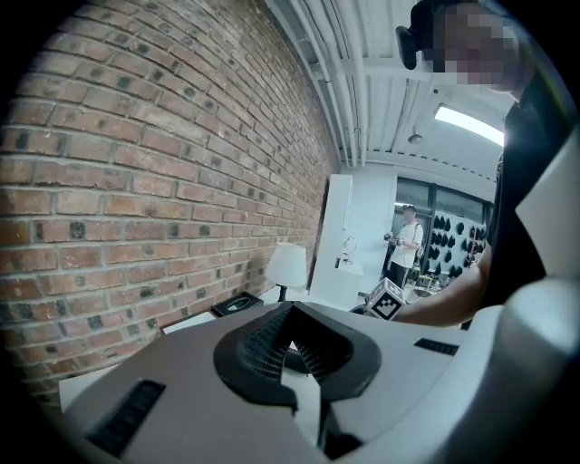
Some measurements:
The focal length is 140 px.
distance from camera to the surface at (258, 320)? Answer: About 8.0 cm
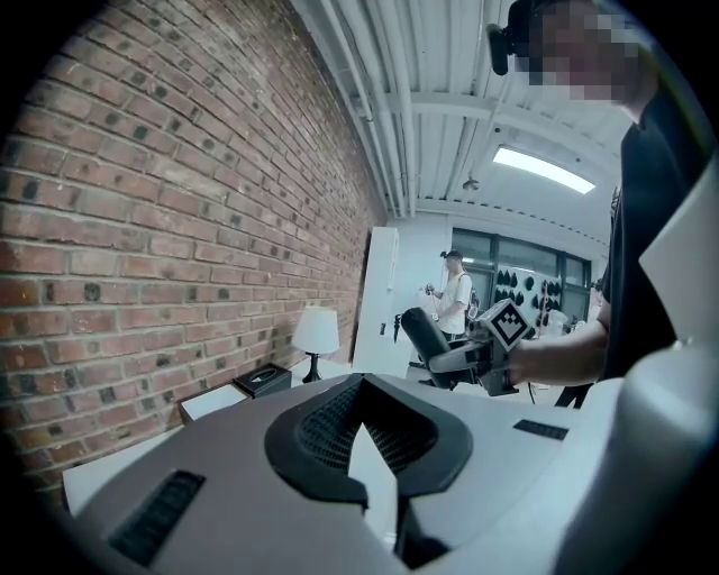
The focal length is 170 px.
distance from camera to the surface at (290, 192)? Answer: About 66.6 cm
